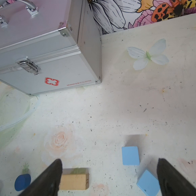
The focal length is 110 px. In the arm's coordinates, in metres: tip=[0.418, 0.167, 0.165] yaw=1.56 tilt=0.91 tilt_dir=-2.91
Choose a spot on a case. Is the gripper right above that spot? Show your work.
Case: at (29, 45)
Where the gripper would land: (129, 159)
Gap right in the image ≈ -0.148 m
Gap up in the image ≈ 0.174 m
Image right, in the arm's axes = (cos(yaw), sin(yaw)) = (cos(1.56), sin(1.56)) = (0.011, 1.000)
Image up, in the arm's axes = (-sin(yaw), cos(yaw)) = (-1.000, 0.011)
Move = gap right × image right + gap up × image up = -0.148 × (0.011, 1.000) + 0.174 × (-1.000, 0.011) = (-0.176, -0.146) m
Target = tip + move = (0.418, 0.167) + (-0.176, -0.146) = (0.242, 0.021) m
Length of the move = √((-0.176)² + (-0.146)²) = 0.229 m
Lined up (within 0.02 m)? 0.229 ≥ 0.02, so no
